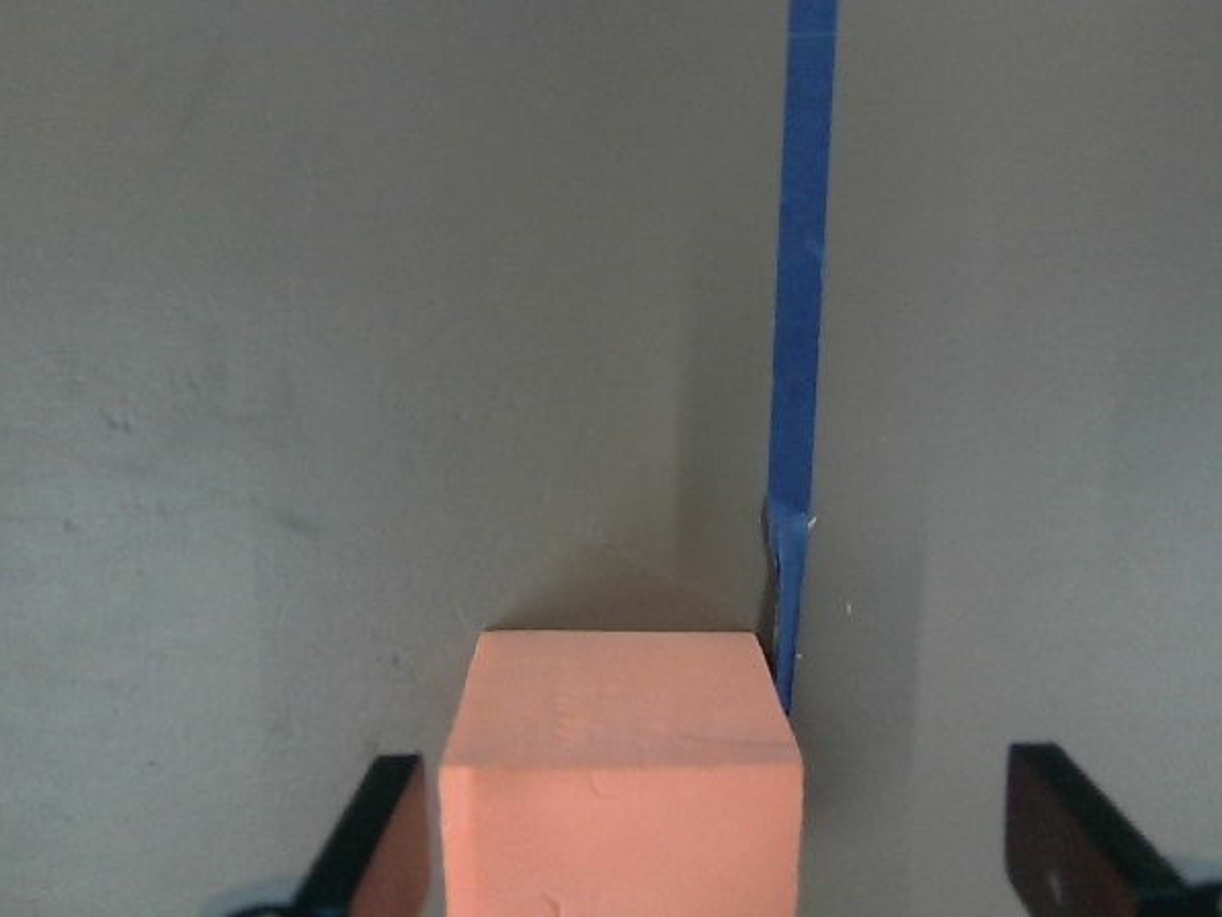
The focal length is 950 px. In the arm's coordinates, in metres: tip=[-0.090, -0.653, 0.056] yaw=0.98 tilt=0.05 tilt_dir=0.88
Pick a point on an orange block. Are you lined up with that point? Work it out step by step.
Orange block: pixel (620, 780)
Spot straight below the gripper: (710, 771)
Gap right in the image: about -0.016 m
Gap up in the image: about 0.002 m
Image right, in the arm's axes = (cos(yaw), sin(yaw)) = (cos(0.98), sin(0.98)) = (0.557, 0.830)
Image up, in the arm's axes = (-sin(yaw), cos(yaw)) = (-0.830, 0.557)
Move = gap right * image right + gap up * image up = -0.016 * (0.557, 0.830) + 0.002 * (-0.830, 0.557) = (-0.011, -0.012) m
New position = tip + move = (-0.090, -0.653) + (-0.011, -0.012) = (-0.101, -0.665) m
Distance to move = sqrt((-0.011)^2 + (-0.012)^2) = 0.016 m
Lined up (within 0.02 m)? 0.016 < 0.02, so yes
